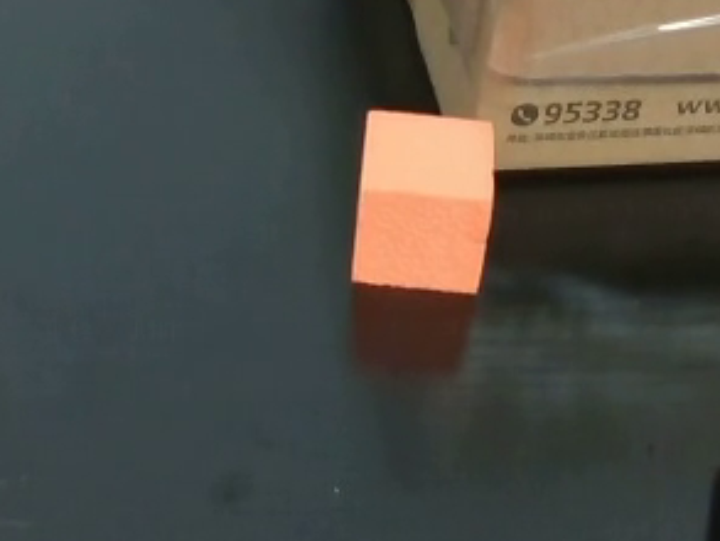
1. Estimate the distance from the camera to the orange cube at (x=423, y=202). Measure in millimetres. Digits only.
412
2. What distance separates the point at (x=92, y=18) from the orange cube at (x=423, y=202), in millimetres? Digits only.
174
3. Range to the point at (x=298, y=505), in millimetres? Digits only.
372
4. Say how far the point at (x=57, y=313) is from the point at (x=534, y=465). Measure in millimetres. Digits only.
137
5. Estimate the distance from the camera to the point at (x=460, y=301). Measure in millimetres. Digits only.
429
